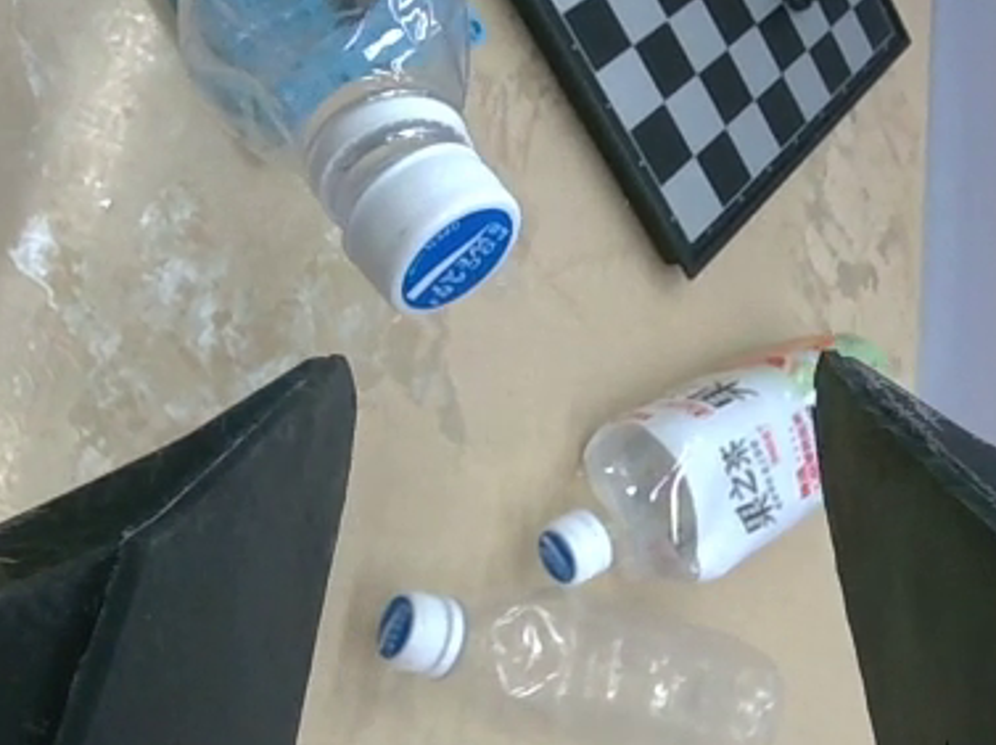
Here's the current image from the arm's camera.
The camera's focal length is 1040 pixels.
> Would it be a mistake to say the cap at (574, 545) is smaller than the bottle at (651, 688)?
No
> Holding which one near the lens would still let the robot see more of the scene, the bottle at (651, 688) or the cap at (574, 545)?
The cap
> If you pan a magnifier downward starting at the photo's top edge, which of the cap at (574, 545) or the bottle at (651, 688) does it pass over first?
The cap
